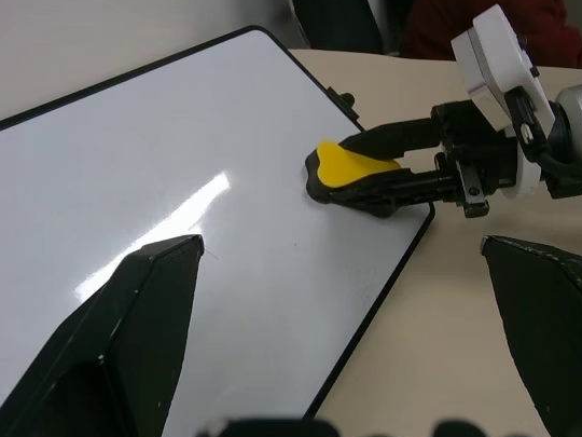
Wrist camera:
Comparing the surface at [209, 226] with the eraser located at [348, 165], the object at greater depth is the eraser located at [348, 165].
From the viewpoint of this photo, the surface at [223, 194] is 23.2 centimeters away.
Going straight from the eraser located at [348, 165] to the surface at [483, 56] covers 10.2 centimeters.
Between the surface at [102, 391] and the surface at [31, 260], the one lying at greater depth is the surface at [31, 260].
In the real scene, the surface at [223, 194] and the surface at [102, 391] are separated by 17.5 centimeters, point to point.
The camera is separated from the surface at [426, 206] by 30.1 centimeters.
